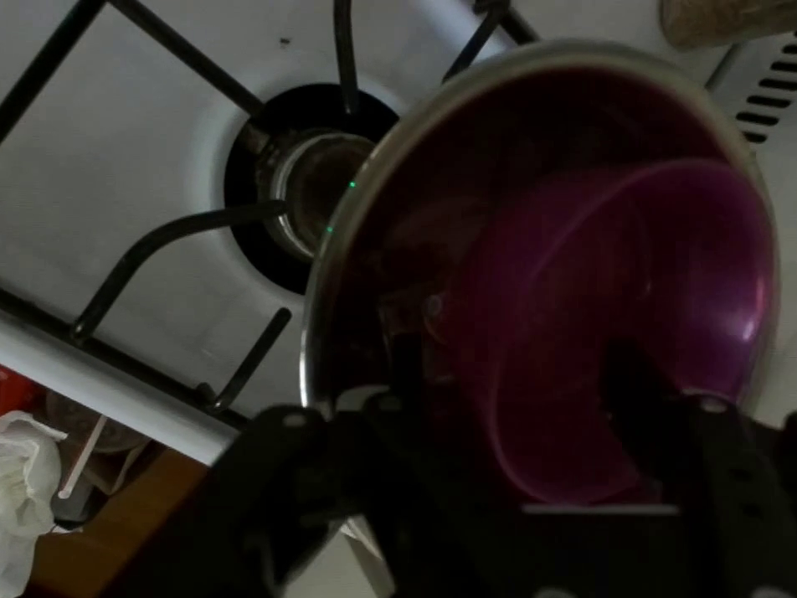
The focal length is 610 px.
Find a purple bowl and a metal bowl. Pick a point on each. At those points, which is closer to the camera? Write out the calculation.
Purple bowl: at (595, 285), depth ≈ 22.3 cm
Metal bowl: at (587, 53), depth ≈ 17.0 cm
Depths: 17.0 < 22.3
Closer: metal bowl
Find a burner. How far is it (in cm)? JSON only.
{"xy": [320, 189], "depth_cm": 27.6}
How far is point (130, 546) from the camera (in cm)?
123.2
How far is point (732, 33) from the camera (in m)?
0.294
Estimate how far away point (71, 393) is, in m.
0.248
